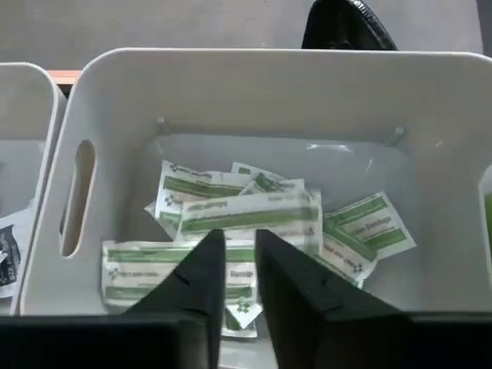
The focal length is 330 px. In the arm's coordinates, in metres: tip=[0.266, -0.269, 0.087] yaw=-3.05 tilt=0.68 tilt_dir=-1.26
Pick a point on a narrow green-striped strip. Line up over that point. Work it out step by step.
Narrow green-striped strip: pixel (257, 219)
Spot straight below the gripper: (256, 260)
Offset right in the picture ~ 0.002 m
Offset up in the picture ~ 0.022 m
Picture right, in the arm's axes = (cos(yaw), sin(yaw)) = (cos(-3.05), sin(-3.05)) = (-0.996, -0.091)
Picture up, in the arm's axes = (-sin(yaw), cos(yaw)) = (0.091, -0.996)
Move = offset right * picture right + offset up * picture up = 0.002 * (-0.996, -0.091) + 0.022 * (0.091, -0.996) = (0.000, -0.022) m
New position = tip + move = (0.266, -0.269) + (0.000, -0.022) = (0.266, -0.291) m
Length of the move = sqrt(0.000**2 + (-0.022)**2) = 0.022 m
Lined up already (within 0.02 m)? 0.022 >= 0.02, so no
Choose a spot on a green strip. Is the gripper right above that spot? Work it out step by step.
Green strip: pixel (351, 215)
Spot straight below the gripper: (256, 260)
Offset right in the picture ~ 0.056 m
Offset up in the picture ~ 0.025 m
Picture right, in the arm's axes = (cos(yaw), sin(yaw)) = (cos(-3.05), sin(-3.05)) = (-0.996, -0.091)
Picture up, in the arm's axes = (-sin(yaw), cos(yaw)) = (0.091, -0.996)
Move = offset right * picture right + offset up * picture up = 0.056 * (-0.996, -0.091) + 0.025 * (0.091, -0.996) = (-0.054, -0.030) m
New position = tip + move = (0.266, -0.269) + (-0.054, -0.030) = (0.212, -0.299) m
Length of the move = sqrt((-0.054)**2 + (-0.030)**2) = 0.062 m
Lined up (within 0.02 m)? 0.062 >= 0.02, so no
